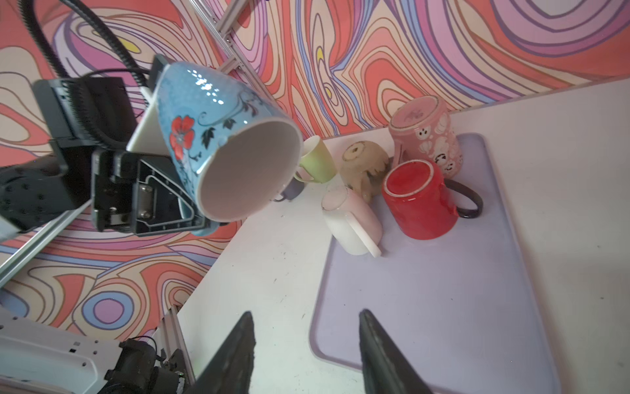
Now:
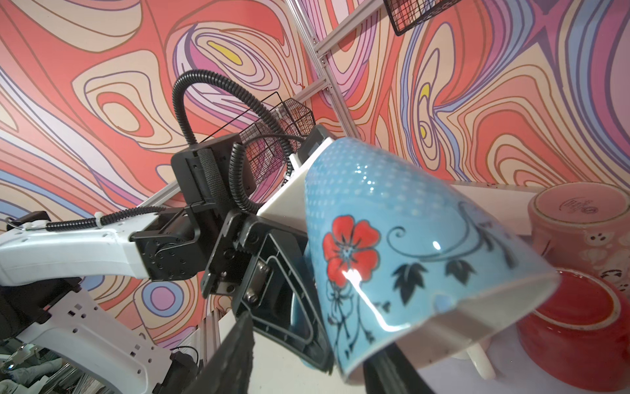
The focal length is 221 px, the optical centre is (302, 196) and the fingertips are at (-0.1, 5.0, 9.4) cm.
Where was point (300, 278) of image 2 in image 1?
[176, 182]
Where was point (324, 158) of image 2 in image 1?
[164, 82]
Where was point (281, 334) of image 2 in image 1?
[175, 224]
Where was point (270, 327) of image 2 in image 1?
[166, 225]
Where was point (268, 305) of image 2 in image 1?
[164, 215]
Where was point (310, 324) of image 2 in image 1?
[191, 207]
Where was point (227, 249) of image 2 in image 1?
[106, 186]
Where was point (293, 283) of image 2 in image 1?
[172, 188]
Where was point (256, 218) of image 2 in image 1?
[124, 151]
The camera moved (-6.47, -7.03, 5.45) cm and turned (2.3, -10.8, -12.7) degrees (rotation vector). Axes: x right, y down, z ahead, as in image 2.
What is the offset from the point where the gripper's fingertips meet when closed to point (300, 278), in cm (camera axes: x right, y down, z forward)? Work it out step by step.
Match in image 1: (176, 182)
Lens distortion: small
With the camera's turn undone = (176, 182) rotated by (-2.3, 10.8, 12.7) degrees = (231, 171)
Disparity in y = 171 − 278 = -107 px
Pixels from centre = 171 − 196 = -25 px
Depth = (focal length × move down − pixels from centre × move ahead) / disparity = (221 × (-7.03) − (-25) × 5.45) / (-107) = (-1553.63 − (-136.25)) / (-107) = -1417.38 / (-107) = 13.2 cm
Right of the camera ≈ -0.1 cm
Down from the camera ≈ 4.6 cm
From the fingertips = (right, down, depth) − fingertips = (-0.1, 4.6, 13.2) − (-0.1, 5.0, 9.4) = (0.0, -0.4, 3.8) cm
Between the fingers? no
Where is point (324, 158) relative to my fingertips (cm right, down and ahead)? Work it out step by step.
Match in image 1: (164, 82)
Lens distortion: small
With the camera's turn undone = (164, 82) rotated by (-2.3, 10.8, 12.7) degrees = (242, 81)
Disparity in x = 242 − 324 = -82 px
Pixels from centre = 242 − 302 = -60 px
Depth = (focal length × move right − pixels from centre × move ahead) / disparity = (221 × (-6.47) − (-60) × 5.45) / (-82) = (-1429.87 − (-327)) / (-82) = -1102.87 / (-82) = 13.4 cm
Right of the camera ≈ 1.3 cm
Down from the camera ≈ -2.1 cm
From the fingertips = (right, down, depth) − fingertips = (1.3, -2.1, 13.4) − (-0.1, 5.0, 9.4) = (1.4, -7.1, 4.0) cm
Between the fingers? no
